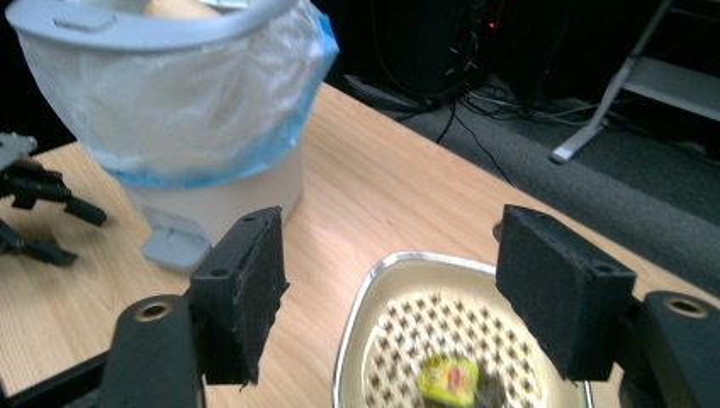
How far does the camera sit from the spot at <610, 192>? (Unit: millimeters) 1538 mm.
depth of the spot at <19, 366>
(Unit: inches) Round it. 13 in.
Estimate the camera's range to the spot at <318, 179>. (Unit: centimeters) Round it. 51 cm.
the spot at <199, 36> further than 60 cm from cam No.
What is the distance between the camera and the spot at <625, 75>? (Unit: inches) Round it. 63 in.
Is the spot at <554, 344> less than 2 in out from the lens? No.
